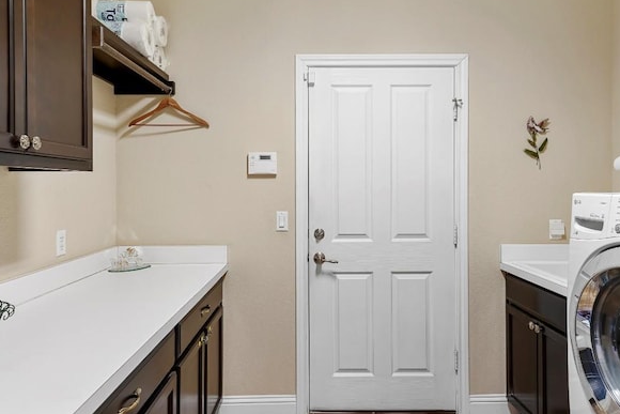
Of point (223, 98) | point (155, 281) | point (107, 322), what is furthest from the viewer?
point (223, 98)

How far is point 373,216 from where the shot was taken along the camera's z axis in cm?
247

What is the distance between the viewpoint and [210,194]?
2.47 metres

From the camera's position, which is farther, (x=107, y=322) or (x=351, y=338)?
(x=351, y=338)

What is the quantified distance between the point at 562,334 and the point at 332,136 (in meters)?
1.49

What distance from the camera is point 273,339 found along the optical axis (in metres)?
2.50

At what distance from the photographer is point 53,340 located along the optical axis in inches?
46.6

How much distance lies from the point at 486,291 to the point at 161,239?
1.92 meters

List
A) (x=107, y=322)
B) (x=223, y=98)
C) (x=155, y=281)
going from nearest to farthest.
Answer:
(x=107, y=322) < (x=155, y=281) < (x=223, y=98)

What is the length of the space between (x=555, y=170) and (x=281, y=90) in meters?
1.67

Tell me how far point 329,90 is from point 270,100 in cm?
35

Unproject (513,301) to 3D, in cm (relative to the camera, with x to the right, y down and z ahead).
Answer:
(113, 52, 238)

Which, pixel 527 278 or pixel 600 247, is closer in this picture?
pixel 600 247

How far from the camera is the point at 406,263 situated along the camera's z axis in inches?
98.0

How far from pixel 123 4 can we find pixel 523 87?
2207mm

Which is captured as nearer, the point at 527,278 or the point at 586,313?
the point at 586,313

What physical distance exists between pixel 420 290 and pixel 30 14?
2200mm

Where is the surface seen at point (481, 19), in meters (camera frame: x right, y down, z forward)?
(1.00, -1.09, 2.46)

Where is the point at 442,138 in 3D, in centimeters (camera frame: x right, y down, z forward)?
(76, -40, 246)

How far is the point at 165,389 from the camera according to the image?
1419 millimetres

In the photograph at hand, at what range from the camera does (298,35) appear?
2.45 m

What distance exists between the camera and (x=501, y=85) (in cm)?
247

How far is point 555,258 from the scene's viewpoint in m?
2.49
